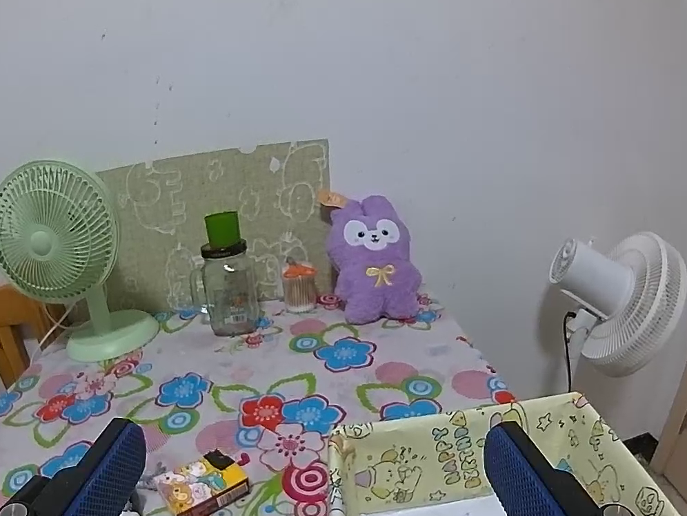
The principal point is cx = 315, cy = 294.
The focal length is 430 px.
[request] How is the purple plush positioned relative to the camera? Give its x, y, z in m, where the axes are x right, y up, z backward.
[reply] (0.088, 0.106, -0.670)
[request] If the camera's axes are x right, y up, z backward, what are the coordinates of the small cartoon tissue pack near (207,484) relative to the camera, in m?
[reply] (-0.090, -0.153, -0.333)
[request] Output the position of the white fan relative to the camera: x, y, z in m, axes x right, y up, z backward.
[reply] (0.580, 0.026, -0.613)
